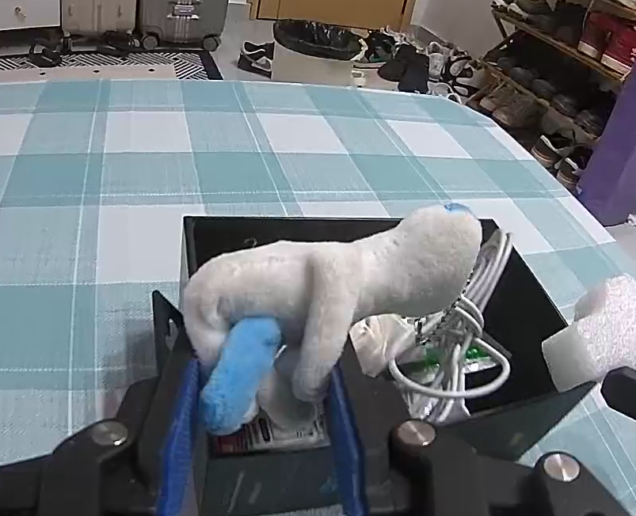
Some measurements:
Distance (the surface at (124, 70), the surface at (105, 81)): 120.7 cm
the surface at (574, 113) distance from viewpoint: 137.9 cm
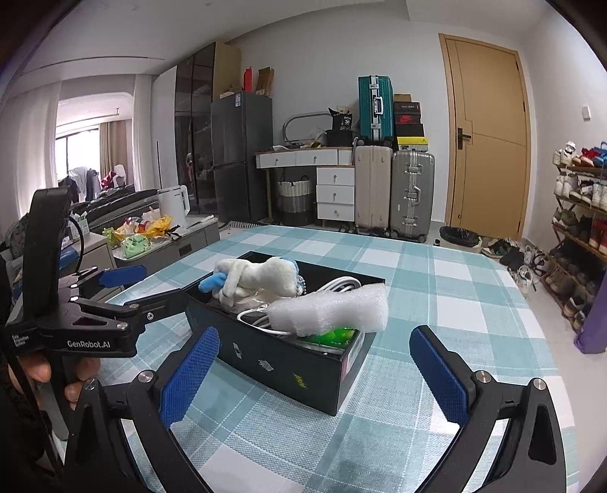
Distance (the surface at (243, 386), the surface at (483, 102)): 263.0 cm
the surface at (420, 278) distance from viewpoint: 37.4 cm
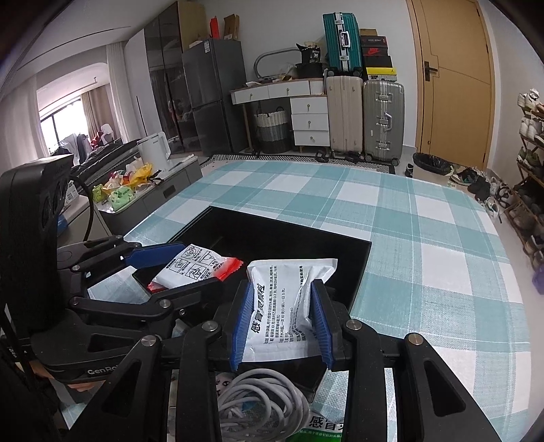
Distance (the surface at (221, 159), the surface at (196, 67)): 118.3 cm
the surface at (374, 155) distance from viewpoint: 157.3 cm
